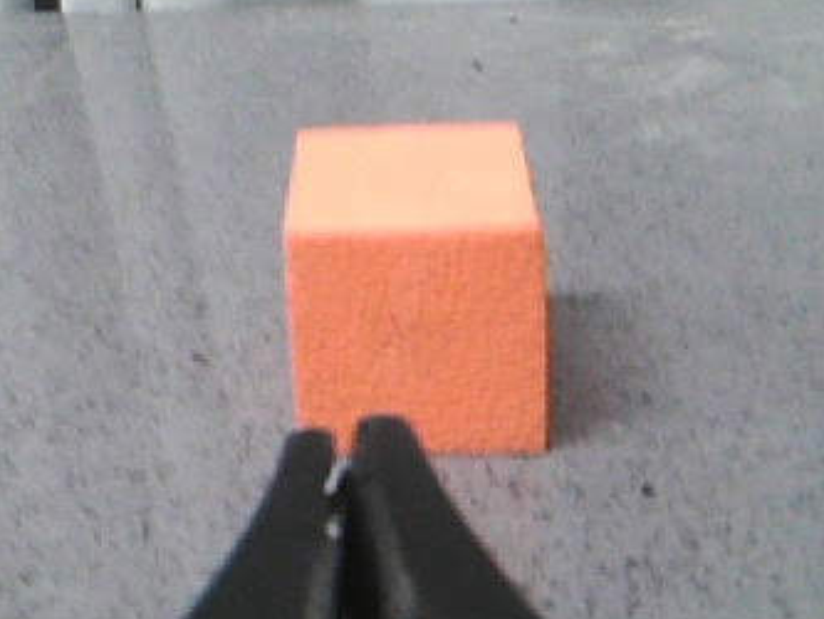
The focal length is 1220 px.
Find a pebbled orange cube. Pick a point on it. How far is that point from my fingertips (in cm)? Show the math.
Where the fingertips would meet: pixel (374, 516), depth: about 11.7 cm
Pebbled orange cube: pixel (414, 229), depth: about 26.9 cm
Forward = object depth - fingertip depth = 26.9 - 11.7 = 15.2 cm
Right of the fingertips: about 1.3 cm
Down from the fingertips: about -2.1 cm
Distance = sqrt(forward^2 + right^2 + down^2) = sqrt(15.2^2 + 1.3^2 + (-2.1)^2) = 15.4 cm
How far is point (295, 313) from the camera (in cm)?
27.7
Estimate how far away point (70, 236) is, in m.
0.413
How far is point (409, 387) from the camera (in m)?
0.284
